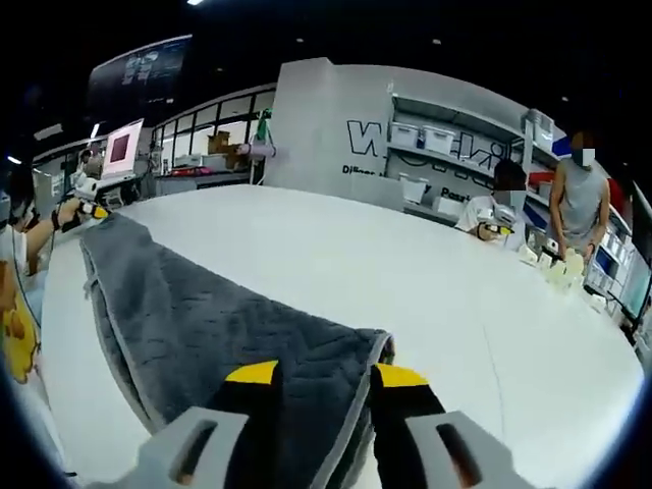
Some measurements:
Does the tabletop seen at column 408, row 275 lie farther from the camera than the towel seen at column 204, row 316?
yep
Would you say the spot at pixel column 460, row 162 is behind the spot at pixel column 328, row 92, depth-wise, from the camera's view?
nope
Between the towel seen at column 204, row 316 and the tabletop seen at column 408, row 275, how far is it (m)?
0.319
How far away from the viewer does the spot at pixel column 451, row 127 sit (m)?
1.872
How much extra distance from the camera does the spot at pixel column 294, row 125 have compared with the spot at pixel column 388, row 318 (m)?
2.246
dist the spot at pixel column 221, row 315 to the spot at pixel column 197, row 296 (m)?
0.041
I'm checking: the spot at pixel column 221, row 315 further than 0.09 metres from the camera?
yep
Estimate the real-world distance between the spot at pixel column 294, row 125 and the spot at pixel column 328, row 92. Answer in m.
0.673
